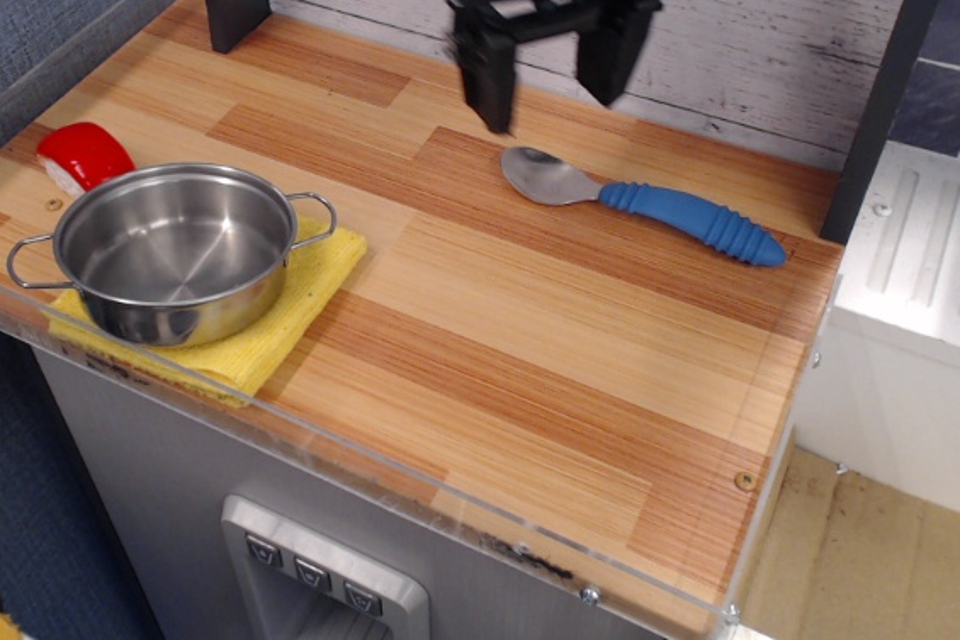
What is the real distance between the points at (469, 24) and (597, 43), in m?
0.07
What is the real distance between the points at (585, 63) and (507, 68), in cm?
6.6
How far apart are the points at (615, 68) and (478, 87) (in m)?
0.06
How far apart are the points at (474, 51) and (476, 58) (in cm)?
0.3
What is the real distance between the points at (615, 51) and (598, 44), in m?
0.01
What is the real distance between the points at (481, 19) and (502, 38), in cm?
1.1
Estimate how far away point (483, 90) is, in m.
0.41
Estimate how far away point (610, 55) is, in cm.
44.0
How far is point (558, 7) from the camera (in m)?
0.42
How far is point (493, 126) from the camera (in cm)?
42.9
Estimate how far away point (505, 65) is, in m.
0.41
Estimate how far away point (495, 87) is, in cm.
41.3
